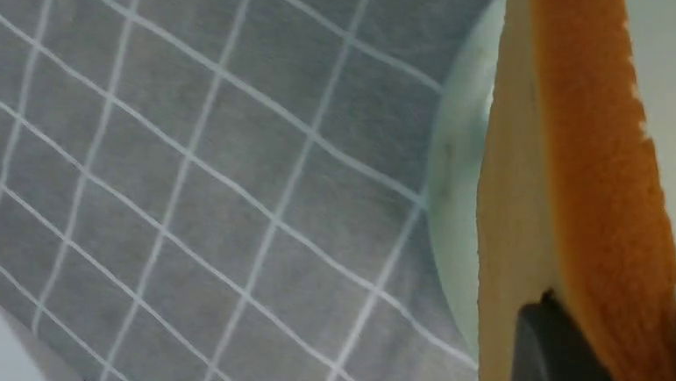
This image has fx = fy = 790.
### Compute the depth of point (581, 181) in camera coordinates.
The z-distance from the camera to point (581, 181) is 11 centimetres.

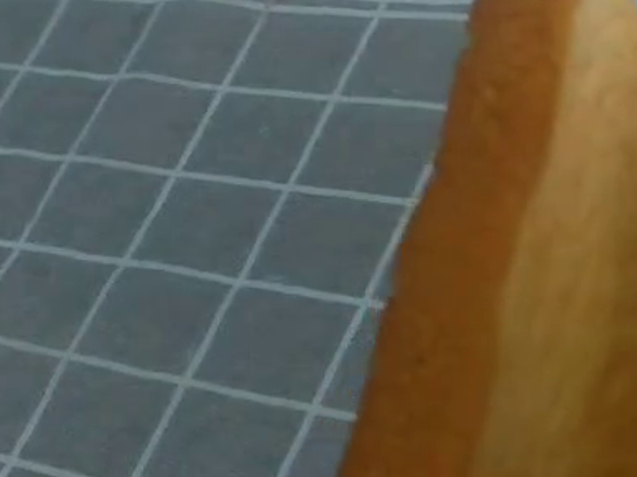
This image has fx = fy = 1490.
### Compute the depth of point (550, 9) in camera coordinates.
The z-distance from the camera to point (550, 9) is 18 centimetres.

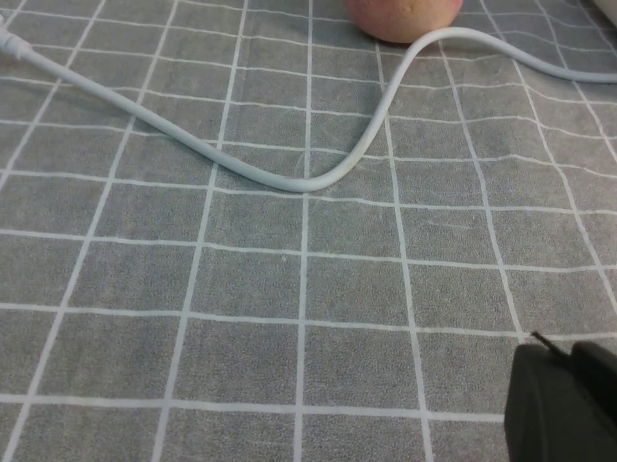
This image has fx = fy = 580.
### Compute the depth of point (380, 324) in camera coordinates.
The z-distance from the camera to point (380, 324) is 24 centimetres.

